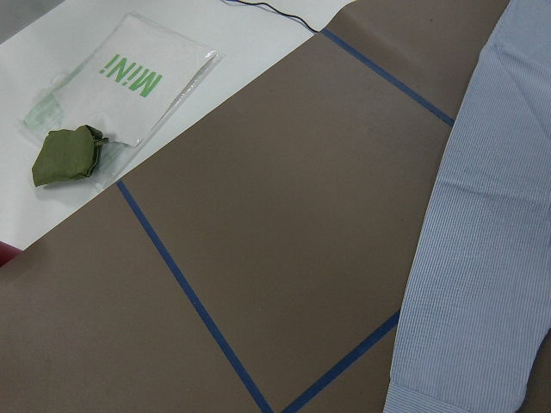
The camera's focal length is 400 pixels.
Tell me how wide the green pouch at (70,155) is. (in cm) 12.3 cm
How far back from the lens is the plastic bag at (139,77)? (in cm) 83.3 cm
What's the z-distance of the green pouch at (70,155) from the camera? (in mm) 726 mm
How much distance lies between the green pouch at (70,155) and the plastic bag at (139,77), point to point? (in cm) 22.4 cm
